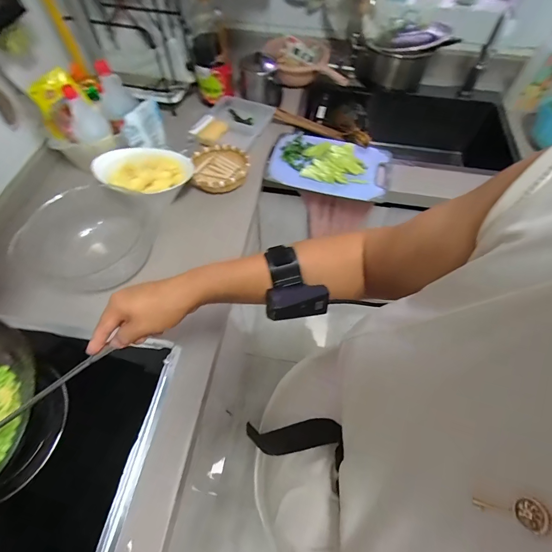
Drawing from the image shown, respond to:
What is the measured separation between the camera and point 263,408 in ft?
4.364

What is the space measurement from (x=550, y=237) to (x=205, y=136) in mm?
900

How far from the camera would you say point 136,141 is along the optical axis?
0.779 metres

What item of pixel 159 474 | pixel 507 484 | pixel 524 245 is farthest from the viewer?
pixel 159 474

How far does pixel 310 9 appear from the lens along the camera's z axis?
41.03 inches

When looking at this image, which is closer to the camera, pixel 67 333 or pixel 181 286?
pixel 181 286

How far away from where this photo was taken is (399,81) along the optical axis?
1.093 metres

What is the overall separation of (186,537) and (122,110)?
1.356 metres

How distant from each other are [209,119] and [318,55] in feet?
1.579

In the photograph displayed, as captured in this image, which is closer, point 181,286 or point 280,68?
point 181,286

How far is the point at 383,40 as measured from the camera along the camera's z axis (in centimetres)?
102.5

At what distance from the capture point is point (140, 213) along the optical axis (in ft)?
2.400

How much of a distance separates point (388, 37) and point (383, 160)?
0.485 m

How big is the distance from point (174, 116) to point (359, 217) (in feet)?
2.175

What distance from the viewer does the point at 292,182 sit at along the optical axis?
32.83 inches

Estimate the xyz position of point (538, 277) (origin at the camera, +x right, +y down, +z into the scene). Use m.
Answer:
(0.140, 0.001, 0.167)

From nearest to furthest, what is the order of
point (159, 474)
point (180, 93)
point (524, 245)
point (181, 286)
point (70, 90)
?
point (524, 245)
point (181, 286)
point (159, 474)
point (70, 90)
point (180, 93)

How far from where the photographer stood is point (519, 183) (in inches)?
7.67

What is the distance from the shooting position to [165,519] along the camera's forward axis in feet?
1.852

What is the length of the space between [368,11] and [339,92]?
0.231 meters

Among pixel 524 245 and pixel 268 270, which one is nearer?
pixel 524 245

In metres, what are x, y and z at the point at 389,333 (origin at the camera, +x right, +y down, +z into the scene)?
(0.090, 0.045, 0.247)

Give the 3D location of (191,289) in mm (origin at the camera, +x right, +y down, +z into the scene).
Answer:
(-92, 15, 342)
